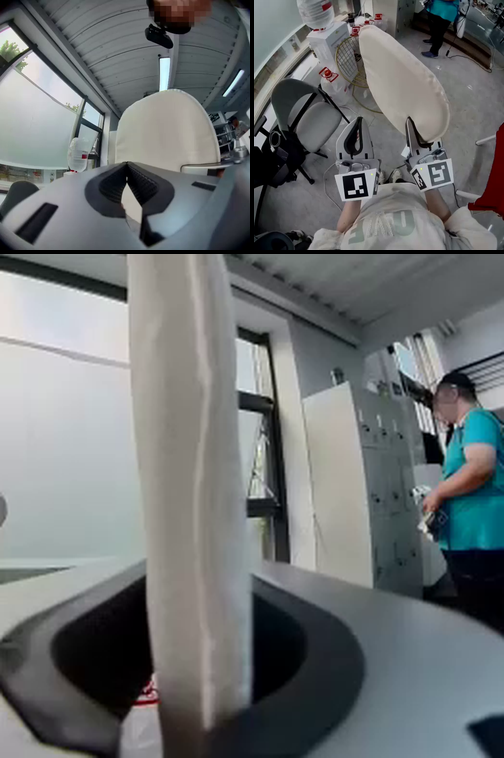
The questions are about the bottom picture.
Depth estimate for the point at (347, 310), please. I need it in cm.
around 199.7 cm
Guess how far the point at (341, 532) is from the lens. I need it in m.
around 1.762 m
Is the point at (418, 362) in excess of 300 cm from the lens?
yes
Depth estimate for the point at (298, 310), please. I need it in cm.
around 176.0 cm
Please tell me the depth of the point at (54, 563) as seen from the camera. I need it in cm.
around 127.9 cm
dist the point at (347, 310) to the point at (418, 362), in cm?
around 230.6 cm
